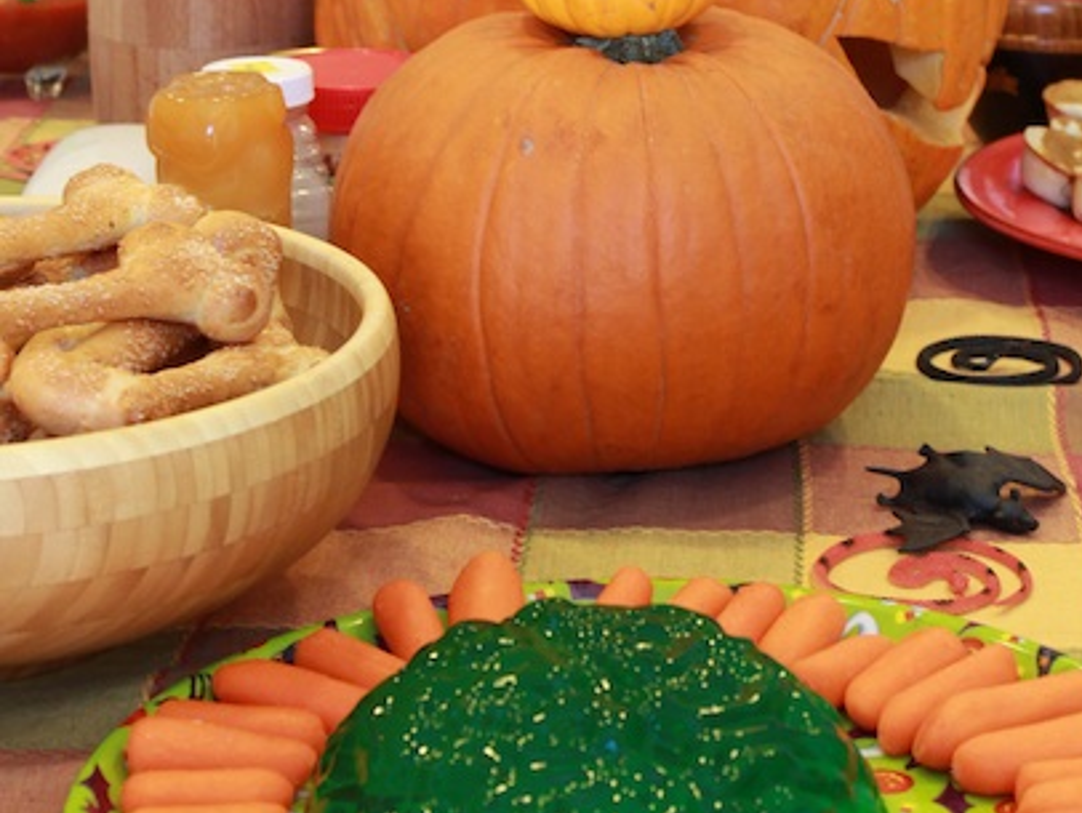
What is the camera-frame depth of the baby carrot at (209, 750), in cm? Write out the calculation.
Opposite edges: (127, 742), (318, 759)
Physical size parallel to the image plane ≈ 6.6 cm
Size in pixels = √((318 - 127)² + (759 - 742)²) = 192 px
Focal length ≈ 2270 px
Depth = focal length × physical size / size in pixels = 2270 × 6.6 / 192 = 78.0 cm
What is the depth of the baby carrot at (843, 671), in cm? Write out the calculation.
Opposite edges: (880, 636), (828, 703)
Physical size parallel to the image plane ≈ 3.2 cm
Size in pixels = √((880 - 828)² + (703 - 636)²) = 85 px
Depth = focal length × physical size / size in pixels = 2270 × 3.2 / 85 = 85.5 cm
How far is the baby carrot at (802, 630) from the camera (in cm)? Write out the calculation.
Opposite edges: (762, 652), (841, 605)
Physical size parallel to the image plane ≈ 3.6 cm
Size in pixels = √((841 - 762)² + (652 - 605)²) = 92 px
Depth = focal length × physical size / size in pixels = 2270 × 3.6 / 92 = 88.8 cm
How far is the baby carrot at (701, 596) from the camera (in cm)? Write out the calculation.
Opposite edges: (680, 587), (729, 604)
Physical size parallel to the image plane ≈ 2.1 cm
Size in pixels = √((729 - 680)² + (604 - 587)²) = 52 px
Depth = focal length × physical size / size in pixels = 2270 × 2.1 / 52 = 91.7 cm
